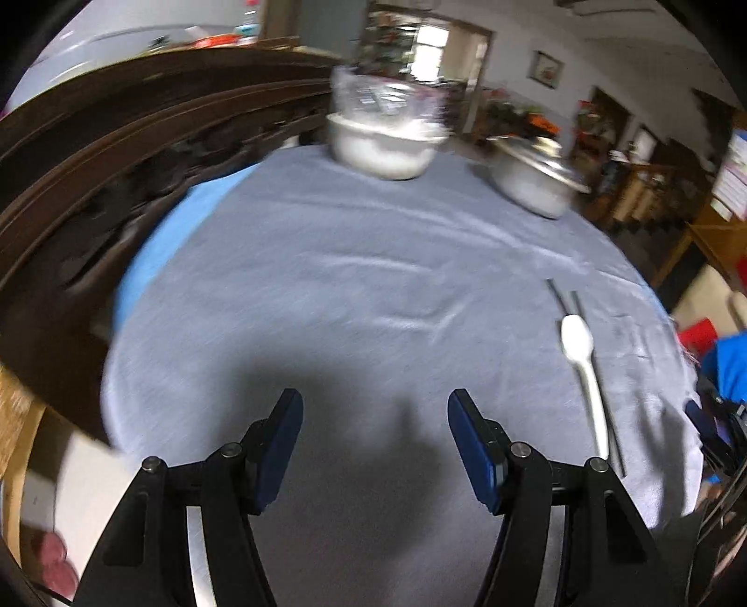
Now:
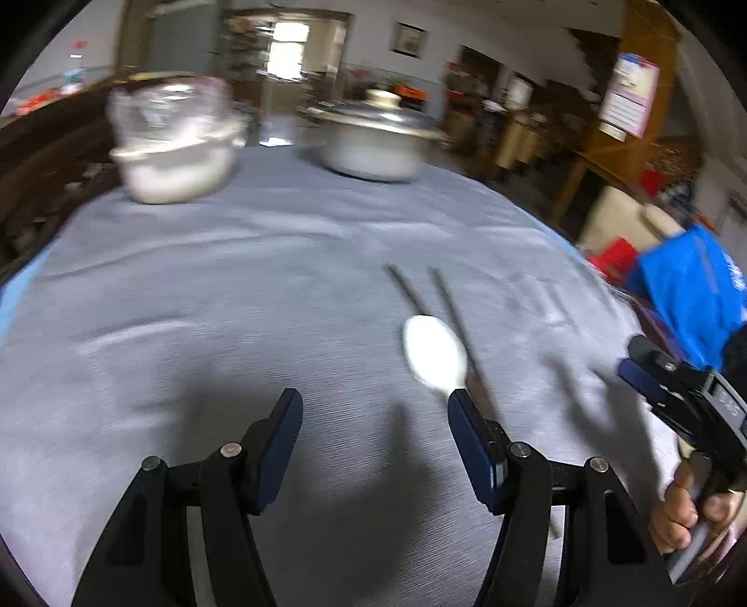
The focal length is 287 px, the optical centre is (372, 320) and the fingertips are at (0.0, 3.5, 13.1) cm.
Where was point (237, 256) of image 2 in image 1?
[447, 237]
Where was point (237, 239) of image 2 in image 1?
[446, 225]
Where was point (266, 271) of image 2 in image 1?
[472, 255]
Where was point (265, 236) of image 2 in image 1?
[464, 230]
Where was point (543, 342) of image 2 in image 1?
[630, 362]
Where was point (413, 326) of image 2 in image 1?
[567, 321]
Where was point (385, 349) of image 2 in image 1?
[548, 330]
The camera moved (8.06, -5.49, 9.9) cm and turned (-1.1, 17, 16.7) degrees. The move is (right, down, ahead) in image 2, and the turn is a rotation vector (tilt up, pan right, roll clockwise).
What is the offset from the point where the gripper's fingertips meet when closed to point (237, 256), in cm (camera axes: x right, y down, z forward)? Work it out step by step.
Same point in image 1: (447, 237)
Lens distortion: too large to triangulate
Depth ≈ 22.5 cm
Right of the camera ≈ -11.7 cm
Down from the camera ≈ -5.5 cm
Offset = (right, down, depth) − fingertips = (-11.7, -5.5, 22.5) − (0.0, 3.5, 13.1) = (-11.7, -9.0, 9.4) cm
Between the fingers? no
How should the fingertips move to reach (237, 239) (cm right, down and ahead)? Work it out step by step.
Same point in image 1: (446, 225)
Lens distortion: too large to triangulate
Depth ≈ 24.2 cm
Right of the camera ≈ -12.7 cm
Down from the camera ≈ -7.7 cm
Offset = (right, down, depth) − fingertips = (-12.7, -7.7, 24.2) − (0.0, 3.5, 13.1) = (-12.7, -11.2, 11.1) cm
Between the fingers? no
